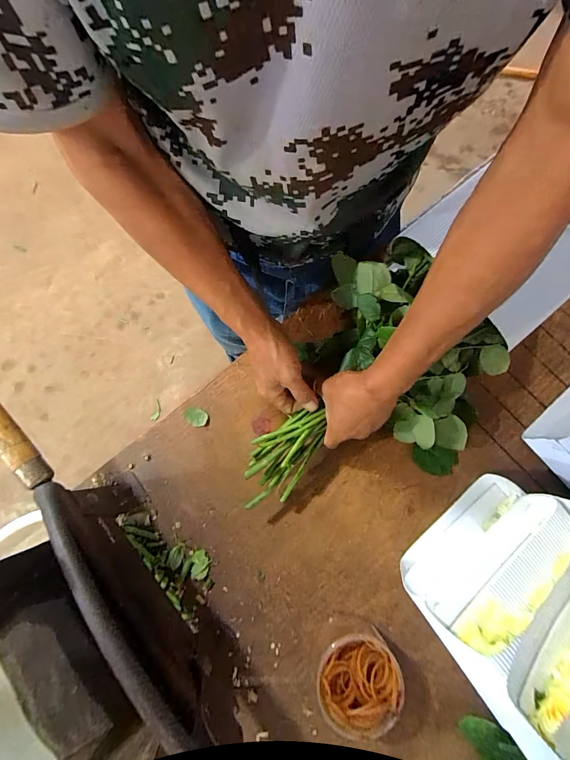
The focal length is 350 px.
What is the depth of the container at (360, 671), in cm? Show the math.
Opposite edges: (353, 618), (354, 741)
Physical size ≈ 14.8 cm
Size in pixels = √((354 − 353)² + (741 − 618)²) = 123 px
Depth = focal length × physical size / size in pixels = 350 × 14.8 / 123 = 42.1 cm
